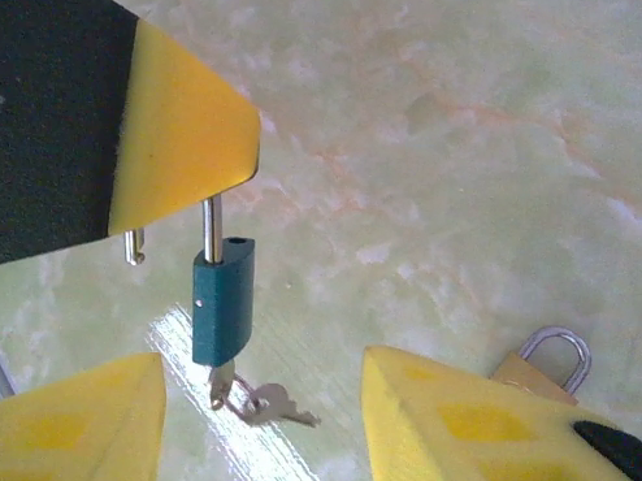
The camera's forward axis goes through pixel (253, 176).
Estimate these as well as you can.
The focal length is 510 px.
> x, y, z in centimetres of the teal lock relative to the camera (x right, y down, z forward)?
-0.7, 2.5, 11.1
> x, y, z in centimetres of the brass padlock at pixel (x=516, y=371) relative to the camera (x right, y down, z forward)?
9.2, 6.8, 17.6
